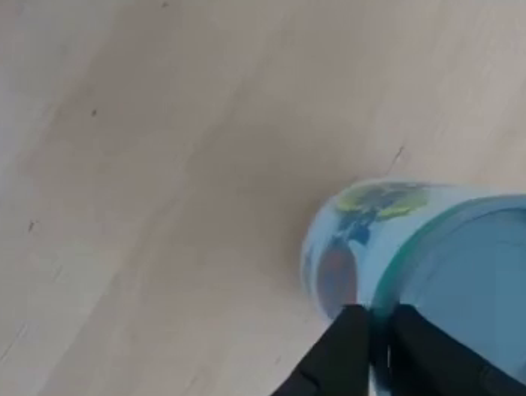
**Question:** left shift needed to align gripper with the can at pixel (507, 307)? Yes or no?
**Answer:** no

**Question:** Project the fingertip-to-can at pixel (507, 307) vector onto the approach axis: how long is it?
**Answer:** 0.5 inches

